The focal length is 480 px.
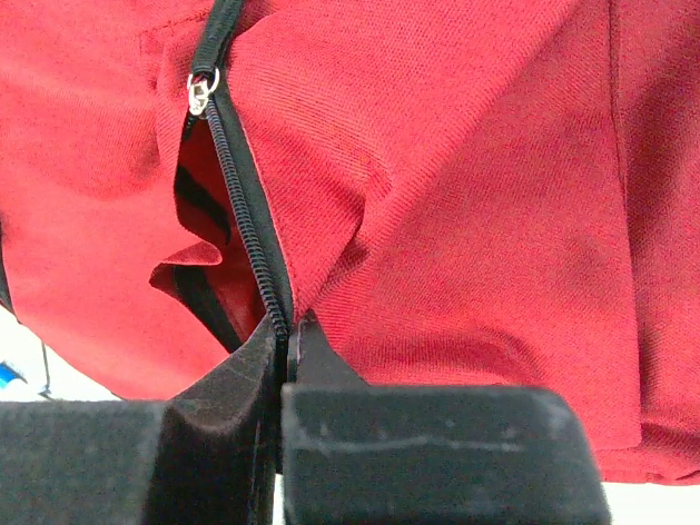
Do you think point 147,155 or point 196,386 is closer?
point 196,386

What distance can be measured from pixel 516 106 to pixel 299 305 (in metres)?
0.12

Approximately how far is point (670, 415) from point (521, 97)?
14.8cm

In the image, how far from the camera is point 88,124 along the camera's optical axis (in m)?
0.23

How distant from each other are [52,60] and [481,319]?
0.23 meters

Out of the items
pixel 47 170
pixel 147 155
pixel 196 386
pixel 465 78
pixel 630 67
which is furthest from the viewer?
pixel 47 170

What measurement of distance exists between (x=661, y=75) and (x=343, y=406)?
8.48 inches

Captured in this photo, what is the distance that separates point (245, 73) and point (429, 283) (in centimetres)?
10.2

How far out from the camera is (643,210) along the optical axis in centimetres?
20.1

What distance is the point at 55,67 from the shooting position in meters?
0.22

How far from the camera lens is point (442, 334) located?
19.8 centimetres

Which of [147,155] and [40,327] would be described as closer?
[147,155]

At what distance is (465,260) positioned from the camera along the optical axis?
19.6 cm

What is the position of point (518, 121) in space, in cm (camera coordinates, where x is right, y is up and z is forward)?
(6.3, 5.4, 18.8)

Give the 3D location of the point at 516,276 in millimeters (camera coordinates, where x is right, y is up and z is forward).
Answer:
(67, -6, 200)

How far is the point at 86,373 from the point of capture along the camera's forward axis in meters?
0.30

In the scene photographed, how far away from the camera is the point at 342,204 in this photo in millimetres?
147

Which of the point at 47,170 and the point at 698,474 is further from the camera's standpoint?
the point at 47,170

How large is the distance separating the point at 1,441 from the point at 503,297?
19.0 cm

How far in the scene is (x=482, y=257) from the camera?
0.647 feet

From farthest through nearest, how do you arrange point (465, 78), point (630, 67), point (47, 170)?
1. point (47, 170)
2. point (630, 67)
3. point (465, 78)

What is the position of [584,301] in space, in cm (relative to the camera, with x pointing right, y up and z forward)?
(9.4, -1.6, 20.1)

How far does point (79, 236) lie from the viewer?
0.27 m
